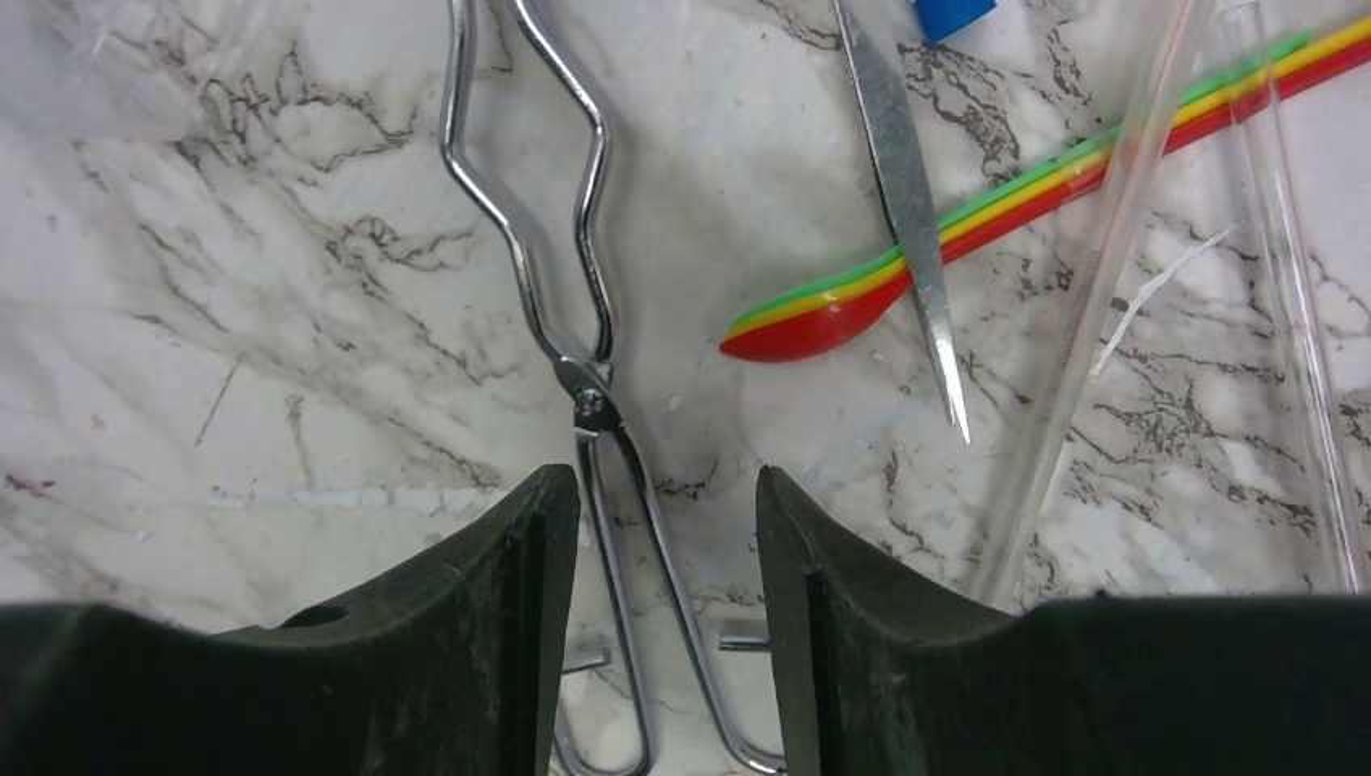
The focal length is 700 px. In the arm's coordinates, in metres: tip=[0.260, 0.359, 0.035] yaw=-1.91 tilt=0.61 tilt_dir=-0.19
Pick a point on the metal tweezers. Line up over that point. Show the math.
Metal tweezers: at (582, 372)
Spot straight below the gripper: (676, 451)
Offset right in the image ≈ -0.021 m
Offset up in the image ≈ 0.020 m
Image right, in the arm's axes = (cos(yaw), sin(yaw)) = (cos(-1.91), sin(-1.91)) = (-0.333, -0.943)
Image up, in the arm's axes = (-sin(yaw), cos(yaw)) = (0.943, -0.333)
Move = offset right · image right + offset up · image up = -0.021 · (-0.333, -0.943) + 0.020 · (0.943, -0.333) = (0.026, 0.013) m
Goal = tip + move = (0.260, 0.359) + (0.026, 0.013) = (0.286, 0.372) m
Distance to move = √(0.026² + 0.013²) = 0.029 m
Lined up already (within 0.02 m)? 0.029 ≥ 0.02, so no
